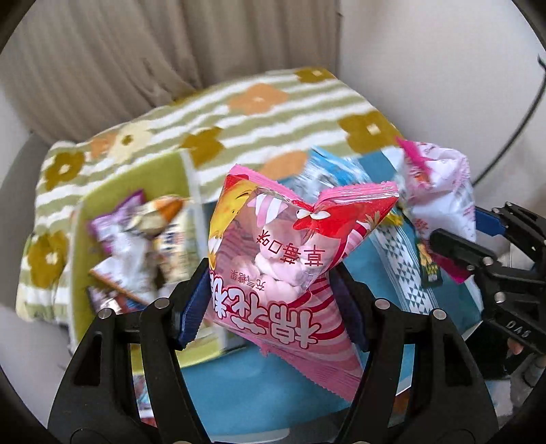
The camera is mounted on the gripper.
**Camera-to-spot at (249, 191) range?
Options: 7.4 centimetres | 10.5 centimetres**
10.5 centimetres

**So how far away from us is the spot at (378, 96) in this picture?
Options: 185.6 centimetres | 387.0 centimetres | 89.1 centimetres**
89.1 centimetres

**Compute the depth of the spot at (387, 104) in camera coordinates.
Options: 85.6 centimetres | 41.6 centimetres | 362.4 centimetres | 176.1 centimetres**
85.6 centimetres

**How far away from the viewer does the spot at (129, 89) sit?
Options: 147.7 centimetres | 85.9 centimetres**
85.9 centimetres

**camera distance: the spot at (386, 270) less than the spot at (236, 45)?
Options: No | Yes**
Yes

